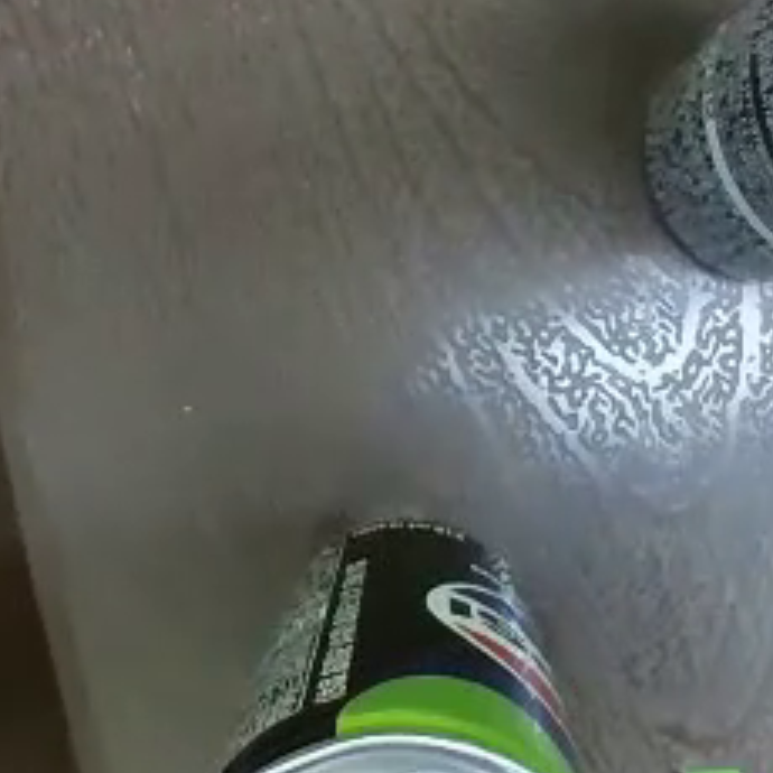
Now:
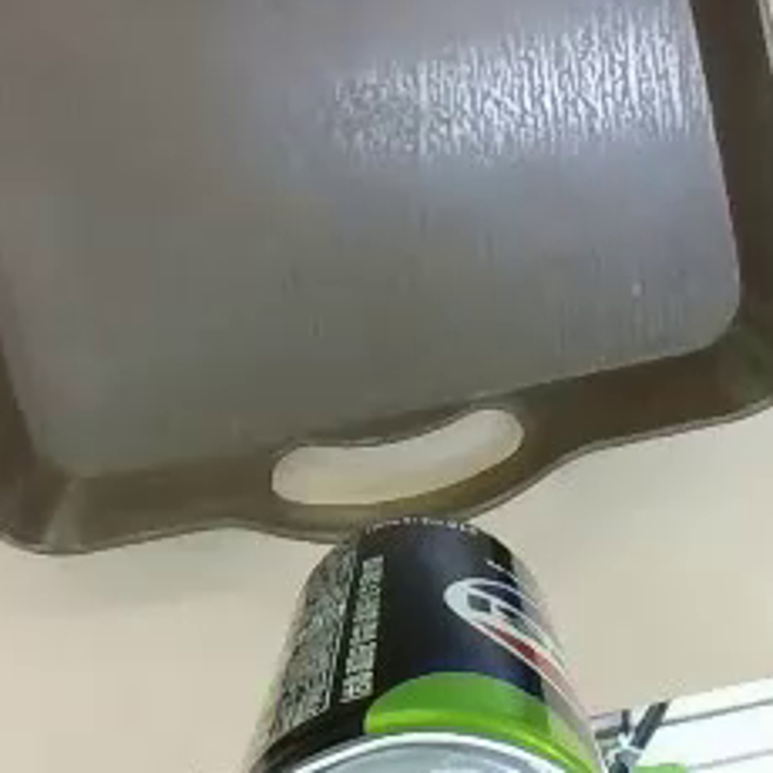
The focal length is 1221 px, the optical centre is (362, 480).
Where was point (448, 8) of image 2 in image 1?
out of view
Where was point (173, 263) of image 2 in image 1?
out of view
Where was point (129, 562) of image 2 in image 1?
out of view
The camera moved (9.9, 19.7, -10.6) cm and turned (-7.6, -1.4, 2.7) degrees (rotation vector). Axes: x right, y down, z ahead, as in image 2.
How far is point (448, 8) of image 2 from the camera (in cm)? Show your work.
Same point in image 1: out of view, so can't triangulate
Depth by eye: about 37.0 cm
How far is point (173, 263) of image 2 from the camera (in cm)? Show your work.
Same point in image 1: out of view, so can't triangulate
Depth by eye: about 39.9 cm
